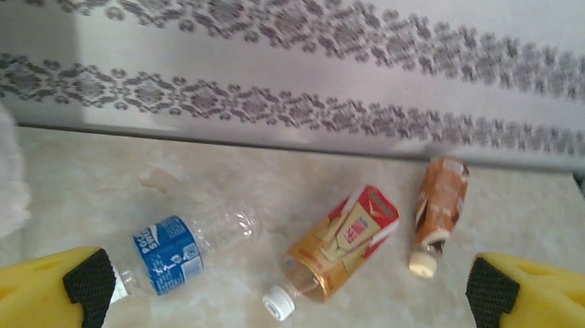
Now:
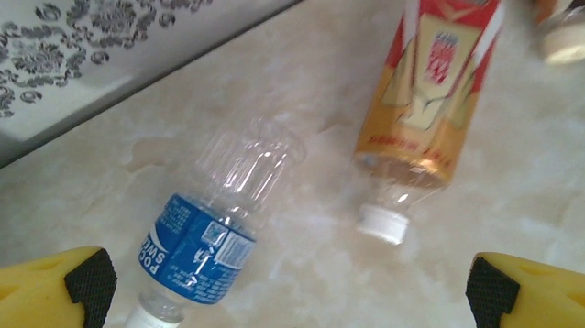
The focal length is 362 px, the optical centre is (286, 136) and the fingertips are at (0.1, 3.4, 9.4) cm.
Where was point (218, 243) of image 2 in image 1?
[189, 257]
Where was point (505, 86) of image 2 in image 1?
[382, 267]
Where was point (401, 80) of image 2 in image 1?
[331, 228]
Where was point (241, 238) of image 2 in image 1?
[200, 263]
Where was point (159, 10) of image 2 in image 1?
[225, 110]
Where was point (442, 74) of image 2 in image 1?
[352, 238]
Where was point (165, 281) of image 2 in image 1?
[148, 261]
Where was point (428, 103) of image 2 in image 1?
[337, 248]
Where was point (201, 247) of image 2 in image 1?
[179, 253]
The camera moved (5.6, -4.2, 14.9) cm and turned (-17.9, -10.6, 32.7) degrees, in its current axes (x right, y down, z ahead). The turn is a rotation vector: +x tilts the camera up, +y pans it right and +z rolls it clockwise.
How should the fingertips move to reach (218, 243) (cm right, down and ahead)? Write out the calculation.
Same point in image 1: (189, 257)
Lens distortion: small
With the camera's turn undone = (189, 257) rotated by (17.9, 10.6, -32.7) degrees = (303, 156)
Shift in y = 156 - 243 = -87 px
Pixels from centre = 156 - 136 = 20 px
Depth = (focal length * move down - pixels from centre * move ahead) / shift = (362 * (-4.2) - 20 * 14.9) / (-87) = (-1520.4 - 298) / (-87) = -1818.4 / (-87) = 20.9 cm
Right of the camera = (x - centre x) * depth / focal length = (218 - 286) * 20.9 / 362 = -3.9 cm
Down from the camera = (y - centre y) * depth / focal length = (243 - 136) * 20.9 / 362 = 6.2 cm
From the fingertips = (right, down, depth) - fingertips = (-3.9, 6.2, 20.9) - (0.1, 3.4, 9.4) = (-4.0, 2.8, 11.5) cm
Between the fingers? no
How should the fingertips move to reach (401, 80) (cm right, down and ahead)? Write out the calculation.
Same point in image 1: (331, 228)
Lens distortion: small, but the point shifts too little to triangulate reliably
Depth by eye ≈ 23.0 cm
Right of the camera = (x - centre x) * depth / focal length = (401 - 286) * 23.0 / 362 = 7.3 cm
Down from the camera = (y - centre y) * depth / focal length = (80 - 136) * 23.0 / 362 = -3.6 cm
From the fingertips = (right, down, depth) - fingertips = (7.3, -3.6, 23.0) - (0.1, 3.4, 9.4) = (7.2, -7.0, 13.6) cm
Between the fingers? no
